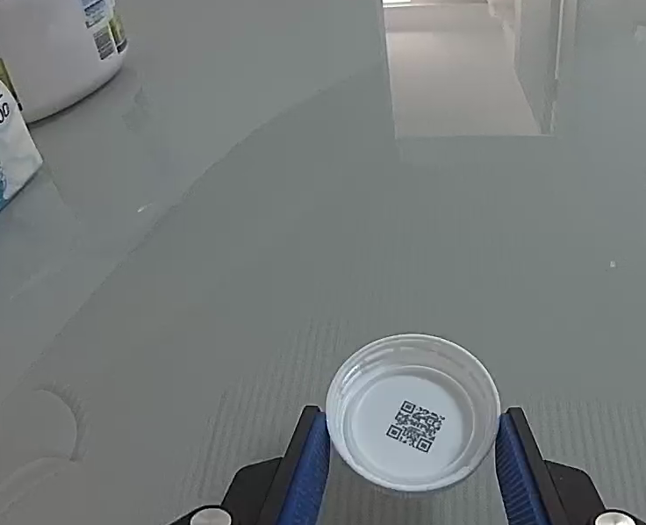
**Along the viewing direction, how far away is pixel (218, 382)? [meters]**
0.183 meters, roughly.

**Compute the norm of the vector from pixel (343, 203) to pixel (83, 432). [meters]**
About 0.147 meters, straight-line.

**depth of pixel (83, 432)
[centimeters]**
Maybe 17.7 centimeters.

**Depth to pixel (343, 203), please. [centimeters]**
24.3 centimeters.

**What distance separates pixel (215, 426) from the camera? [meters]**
About 0.170 meters from the camera.

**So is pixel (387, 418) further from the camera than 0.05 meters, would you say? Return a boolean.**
True

